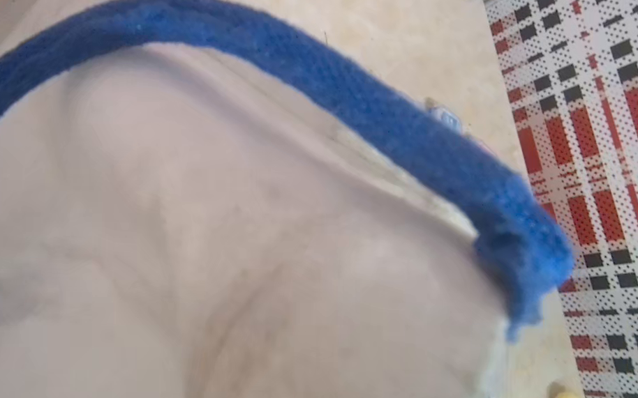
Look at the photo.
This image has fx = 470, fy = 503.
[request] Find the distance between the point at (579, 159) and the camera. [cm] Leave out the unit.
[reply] 78.7
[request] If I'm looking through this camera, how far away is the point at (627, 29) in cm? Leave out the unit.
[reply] 73.3
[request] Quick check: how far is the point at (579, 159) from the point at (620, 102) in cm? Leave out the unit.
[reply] 8.7
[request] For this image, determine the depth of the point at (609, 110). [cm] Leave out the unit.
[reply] 75.7
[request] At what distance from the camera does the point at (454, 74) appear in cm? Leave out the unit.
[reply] 69.7
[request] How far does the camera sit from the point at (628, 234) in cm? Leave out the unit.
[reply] 75.2
